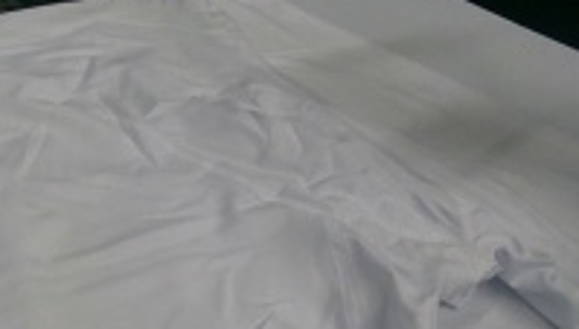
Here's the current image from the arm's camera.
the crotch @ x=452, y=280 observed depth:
24.5 cm.
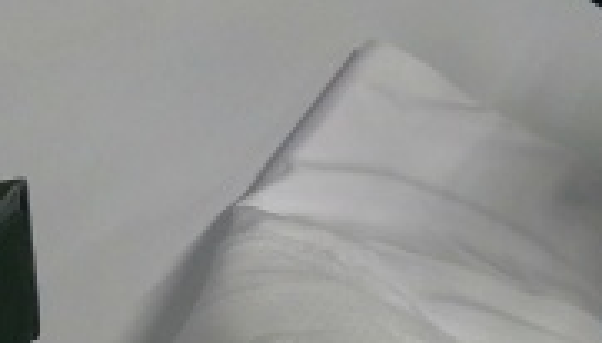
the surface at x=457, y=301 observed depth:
23.8 cm.
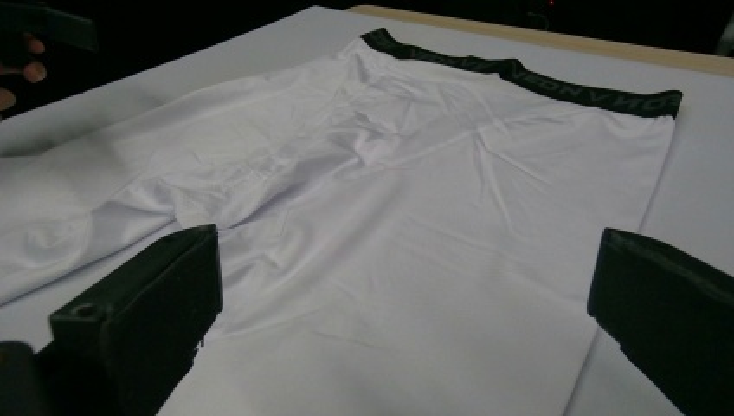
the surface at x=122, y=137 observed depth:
36.3 cm.
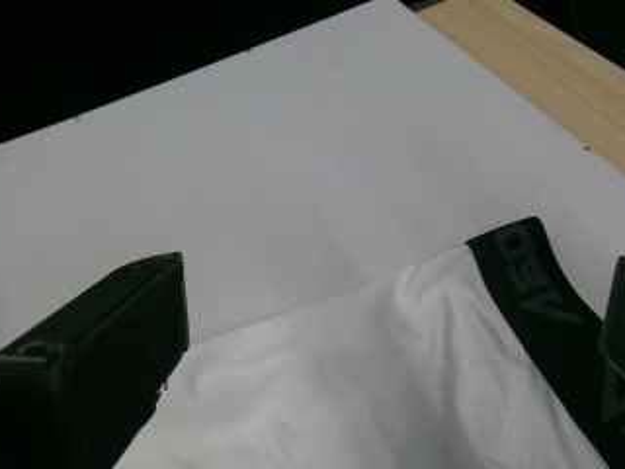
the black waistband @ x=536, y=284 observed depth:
17.7 cm.
